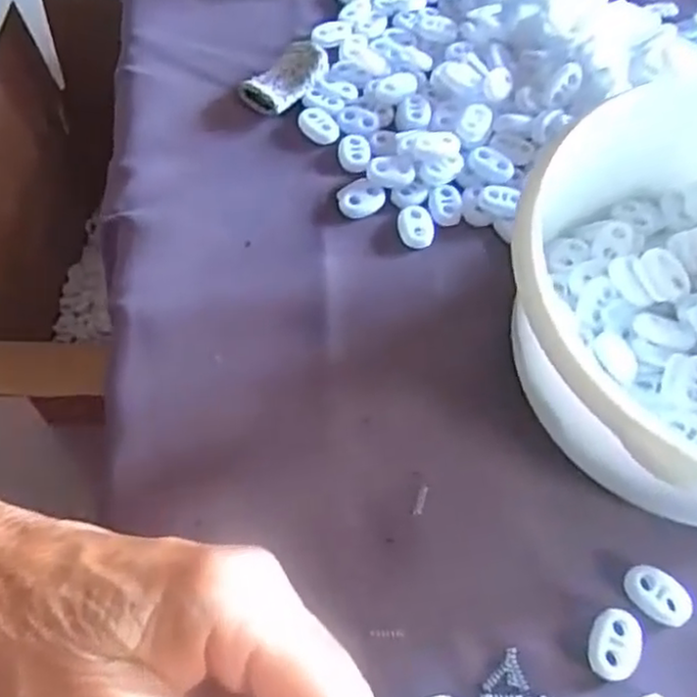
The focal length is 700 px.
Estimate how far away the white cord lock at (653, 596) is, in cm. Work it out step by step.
Opposite edges: (627, 571), (689, 619)
Physical span ~ 2.7 cm
Span in pixels = sqrt((689 - 627)**2 + (619 - 571)**2) = 78 px
Depth = focal length * physical span / span in pixels = 700 * 2.7 / 78 = 24.2 cm
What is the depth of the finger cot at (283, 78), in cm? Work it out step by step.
Opposite edges: (249, 106), (324, 49)
Physical span ~ 4.8 cm
Span in pixels = sqrt((324 - 249)**2 + (106 - 49)**2) = 94 px
Depth = focal length * physical span / span in pixels = 700 * 4.8 / 94 = 35.7 cm
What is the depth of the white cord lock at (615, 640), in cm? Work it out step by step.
Opposite edges: (614, 608), (614, 682)
Physical span ~ 2.5 cm
Span in pixels = 682 - 608 = 74 px
Depth = focal length * physical span / span in pixels = 700 * 2.5 / 74 = 23.6 cm
